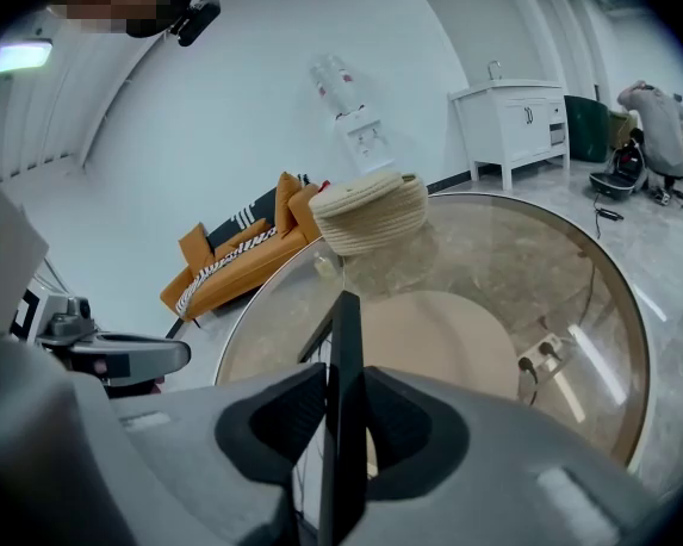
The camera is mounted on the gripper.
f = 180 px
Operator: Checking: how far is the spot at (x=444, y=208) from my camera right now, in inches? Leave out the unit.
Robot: 14.1
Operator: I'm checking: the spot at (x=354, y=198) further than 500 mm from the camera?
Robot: no
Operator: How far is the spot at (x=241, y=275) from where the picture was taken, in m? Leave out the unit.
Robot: 1.135
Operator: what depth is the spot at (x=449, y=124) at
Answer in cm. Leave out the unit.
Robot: 113.2
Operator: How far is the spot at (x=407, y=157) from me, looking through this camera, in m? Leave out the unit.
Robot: 1.327
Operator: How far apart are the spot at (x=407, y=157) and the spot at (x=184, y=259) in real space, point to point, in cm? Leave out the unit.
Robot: 255.1
